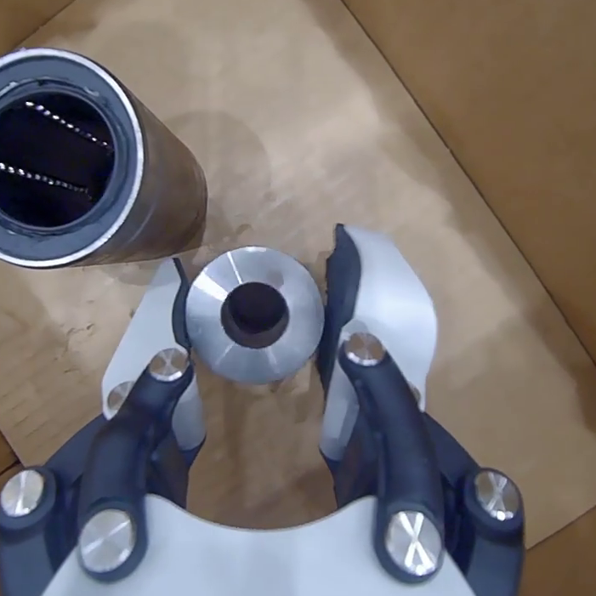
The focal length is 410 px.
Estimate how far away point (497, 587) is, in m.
0.06
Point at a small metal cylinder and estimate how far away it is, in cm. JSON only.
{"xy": [57, 164], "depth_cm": 11.6}
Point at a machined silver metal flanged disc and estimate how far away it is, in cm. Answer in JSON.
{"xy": [238, 320], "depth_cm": 10.4}
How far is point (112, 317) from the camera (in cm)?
16.4
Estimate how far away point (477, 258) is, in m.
0.15
